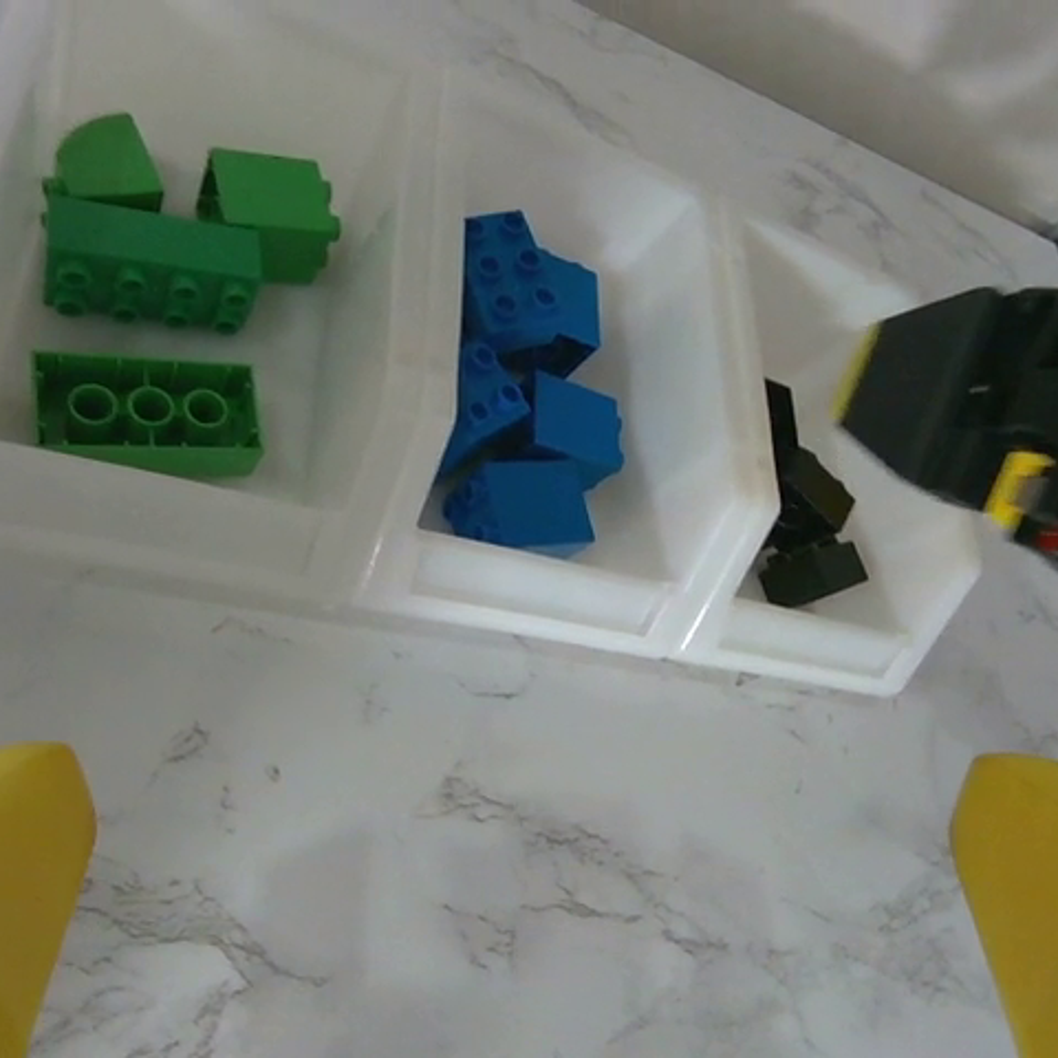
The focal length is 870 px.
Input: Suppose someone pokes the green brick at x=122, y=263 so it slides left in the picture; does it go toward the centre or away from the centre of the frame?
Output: Away from the centre
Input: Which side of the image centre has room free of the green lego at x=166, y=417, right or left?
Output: Right
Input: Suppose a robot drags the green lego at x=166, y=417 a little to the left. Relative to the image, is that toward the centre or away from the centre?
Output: Away from the centre
